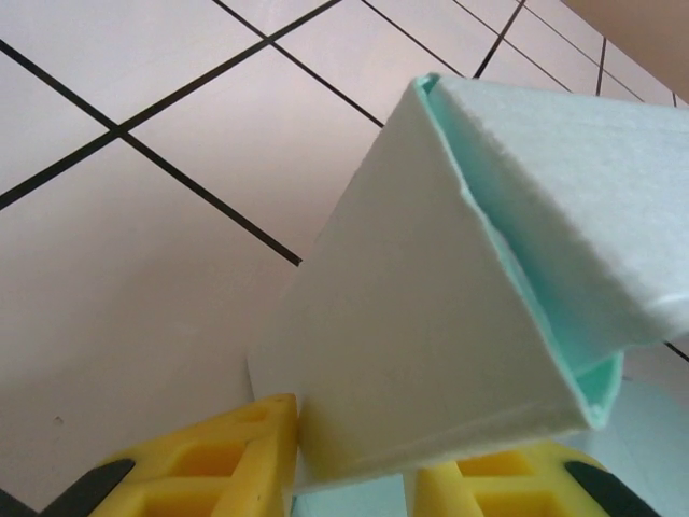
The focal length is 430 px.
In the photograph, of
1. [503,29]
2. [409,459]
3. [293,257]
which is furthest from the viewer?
[503,29]

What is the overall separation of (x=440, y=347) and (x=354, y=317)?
0.073 feet

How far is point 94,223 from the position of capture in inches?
5.22

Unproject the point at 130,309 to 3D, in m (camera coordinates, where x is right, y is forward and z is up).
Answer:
(-0.062, 0.125, -0.014)

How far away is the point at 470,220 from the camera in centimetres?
5.2

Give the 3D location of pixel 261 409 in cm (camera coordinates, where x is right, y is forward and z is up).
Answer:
(-1.6, 8.3, -2.9)

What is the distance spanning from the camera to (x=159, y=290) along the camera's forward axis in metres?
0.13

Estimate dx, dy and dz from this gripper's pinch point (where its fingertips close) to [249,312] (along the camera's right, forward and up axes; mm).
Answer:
(-32, 46, 17)

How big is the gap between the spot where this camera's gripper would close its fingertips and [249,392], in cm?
4.5

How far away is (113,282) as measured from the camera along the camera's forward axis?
4.98 inches

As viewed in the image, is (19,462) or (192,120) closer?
(19,462)

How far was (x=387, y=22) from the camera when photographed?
276 mm

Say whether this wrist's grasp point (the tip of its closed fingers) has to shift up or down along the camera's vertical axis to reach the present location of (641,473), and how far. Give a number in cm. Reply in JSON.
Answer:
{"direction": "down", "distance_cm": 5.4}

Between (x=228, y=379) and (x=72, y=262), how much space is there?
0.06m

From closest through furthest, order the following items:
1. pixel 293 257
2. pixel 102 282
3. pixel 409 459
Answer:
pixel 409 459 → pixel 102 282 → pixel 293 257

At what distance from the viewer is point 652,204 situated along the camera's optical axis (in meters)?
0.05

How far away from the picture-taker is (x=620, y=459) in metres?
0.17

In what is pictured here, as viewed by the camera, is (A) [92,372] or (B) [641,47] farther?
(B) [641,47]

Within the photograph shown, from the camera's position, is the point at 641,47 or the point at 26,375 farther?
the point at 641,47

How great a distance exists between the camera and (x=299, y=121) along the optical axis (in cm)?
19.5

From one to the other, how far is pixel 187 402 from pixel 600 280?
110 mm

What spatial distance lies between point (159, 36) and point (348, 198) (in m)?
0.16

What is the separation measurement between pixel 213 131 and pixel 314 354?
0.12 meters

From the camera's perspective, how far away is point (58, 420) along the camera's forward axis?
0.10 meters

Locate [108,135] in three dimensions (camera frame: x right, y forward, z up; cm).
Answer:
(-8.3, 15.0, 4.5)

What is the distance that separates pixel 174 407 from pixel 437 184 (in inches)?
3.87

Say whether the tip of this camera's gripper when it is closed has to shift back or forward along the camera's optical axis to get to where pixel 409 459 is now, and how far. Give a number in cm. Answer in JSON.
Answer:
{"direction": "back", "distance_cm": 3.3}
